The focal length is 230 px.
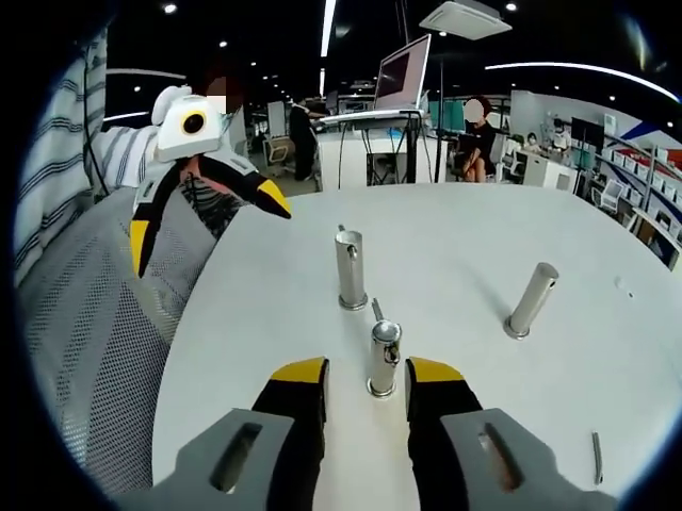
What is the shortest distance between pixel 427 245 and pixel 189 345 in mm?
284

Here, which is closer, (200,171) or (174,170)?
(174,170)

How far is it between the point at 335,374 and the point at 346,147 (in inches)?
74.89

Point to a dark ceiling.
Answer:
[257, 26]

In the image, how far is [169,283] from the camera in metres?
0.206

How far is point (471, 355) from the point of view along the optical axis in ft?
0.465

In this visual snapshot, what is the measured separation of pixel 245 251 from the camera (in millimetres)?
280

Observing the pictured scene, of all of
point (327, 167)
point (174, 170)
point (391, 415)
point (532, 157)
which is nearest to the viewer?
point (391, 415)

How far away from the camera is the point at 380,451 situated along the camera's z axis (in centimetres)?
9.3

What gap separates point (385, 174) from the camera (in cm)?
231.9

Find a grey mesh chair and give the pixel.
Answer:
(97,320)

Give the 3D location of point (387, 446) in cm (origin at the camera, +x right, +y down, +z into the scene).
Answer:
(1.8, 10.6, 9.5)

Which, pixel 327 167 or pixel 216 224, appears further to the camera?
pixel 327 167

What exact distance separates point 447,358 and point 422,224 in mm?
219

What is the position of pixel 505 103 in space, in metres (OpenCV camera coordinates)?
(3.603, -3.771, 3.499)

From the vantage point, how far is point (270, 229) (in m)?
0.331

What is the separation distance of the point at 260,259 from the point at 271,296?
0.248 feet

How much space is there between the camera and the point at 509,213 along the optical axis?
0.360 metres

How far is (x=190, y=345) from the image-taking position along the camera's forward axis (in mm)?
152
